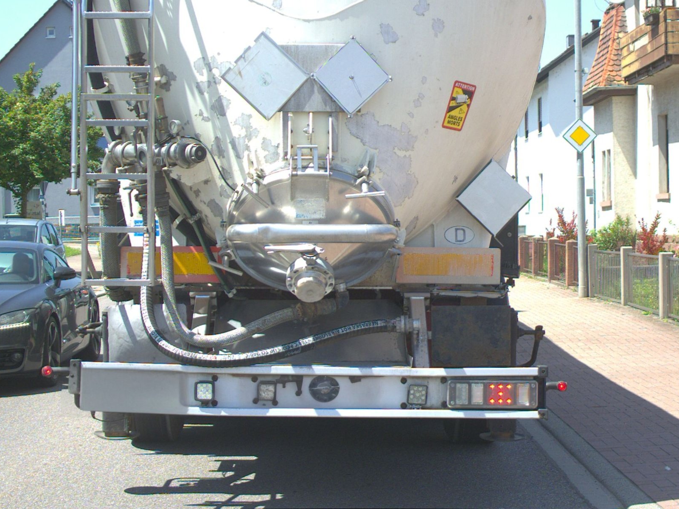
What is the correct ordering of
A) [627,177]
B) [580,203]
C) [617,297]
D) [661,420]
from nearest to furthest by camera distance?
[661,420] → [617,297] → [627,177] → [580,203]

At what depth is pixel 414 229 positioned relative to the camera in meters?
7.41

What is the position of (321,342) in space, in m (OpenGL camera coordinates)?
(-0.09, -0.45, -7.45)

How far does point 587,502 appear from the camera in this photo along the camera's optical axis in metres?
7.98

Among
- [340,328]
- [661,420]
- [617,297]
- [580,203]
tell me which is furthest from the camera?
[580,203]

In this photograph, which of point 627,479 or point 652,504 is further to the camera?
point 627,479

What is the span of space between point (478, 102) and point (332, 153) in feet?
2.77

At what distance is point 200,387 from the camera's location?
7.04 m

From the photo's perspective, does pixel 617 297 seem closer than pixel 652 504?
No

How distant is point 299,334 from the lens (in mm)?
7565

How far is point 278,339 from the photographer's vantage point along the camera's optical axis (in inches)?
297

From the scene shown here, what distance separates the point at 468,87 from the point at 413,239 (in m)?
0.82

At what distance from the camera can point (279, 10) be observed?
6995mm

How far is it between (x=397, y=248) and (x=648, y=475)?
2.75 m

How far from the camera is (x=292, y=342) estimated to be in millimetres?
7566

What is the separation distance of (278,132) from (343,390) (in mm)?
1282

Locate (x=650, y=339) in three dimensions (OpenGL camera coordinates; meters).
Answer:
(3.52, -0.96, -16.44)

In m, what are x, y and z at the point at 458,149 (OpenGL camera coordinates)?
(0.60, 0.53, -7.34)

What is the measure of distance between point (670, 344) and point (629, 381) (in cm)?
301

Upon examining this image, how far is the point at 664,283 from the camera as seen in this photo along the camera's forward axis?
1959cm

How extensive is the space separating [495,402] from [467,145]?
4.33 ft

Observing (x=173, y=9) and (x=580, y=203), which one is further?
(x=580, y=203)

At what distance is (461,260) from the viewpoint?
7660mm
